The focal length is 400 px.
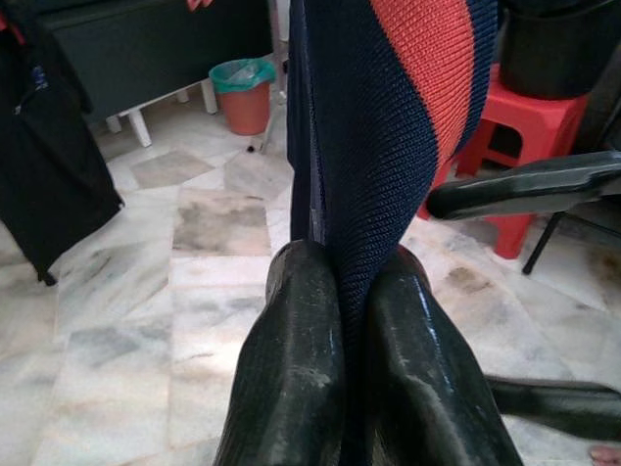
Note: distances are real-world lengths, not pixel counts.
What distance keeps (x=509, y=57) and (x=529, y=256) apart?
21.81 inches

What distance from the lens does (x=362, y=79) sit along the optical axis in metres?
0.065

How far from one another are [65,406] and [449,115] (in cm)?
103.7

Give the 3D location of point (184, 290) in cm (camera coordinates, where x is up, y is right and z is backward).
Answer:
(-15.4, -33.7, -106.3)

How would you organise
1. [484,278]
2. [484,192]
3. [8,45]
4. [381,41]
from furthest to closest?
[484,278]
[8,45]
[484,192]
[381,41]

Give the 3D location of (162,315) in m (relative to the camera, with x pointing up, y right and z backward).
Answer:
(-0.211, -0.377, -1.007)

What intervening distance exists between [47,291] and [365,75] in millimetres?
1260

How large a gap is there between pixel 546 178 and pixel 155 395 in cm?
91.8

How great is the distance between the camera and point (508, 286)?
1.062 meters

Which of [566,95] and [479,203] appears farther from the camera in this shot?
[566,95]

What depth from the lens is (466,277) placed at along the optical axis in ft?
3.563

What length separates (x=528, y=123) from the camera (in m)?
0.953

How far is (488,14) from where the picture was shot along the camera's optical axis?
60 mm

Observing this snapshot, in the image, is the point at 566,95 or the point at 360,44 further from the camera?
the point at 566,95

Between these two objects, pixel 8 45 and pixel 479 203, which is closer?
pixel 479 203

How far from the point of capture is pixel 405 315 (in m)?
0.061

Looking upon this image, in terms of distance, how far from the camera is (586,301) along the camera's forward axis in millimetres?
1022

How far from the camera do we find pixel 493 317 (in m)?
0.989

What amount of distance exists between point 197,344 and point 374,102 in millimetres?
967

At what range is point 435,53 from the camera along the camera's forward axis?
6.0 centimetres

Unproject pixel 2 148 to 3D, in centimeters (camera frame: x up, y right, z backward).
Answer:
(18.4, -66.7, -85.6)

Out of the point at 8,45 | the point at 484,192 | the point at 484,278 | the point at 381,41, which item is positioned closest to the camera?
the point at 381,41

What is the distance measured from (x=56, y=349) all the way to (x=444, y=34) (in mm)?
1130
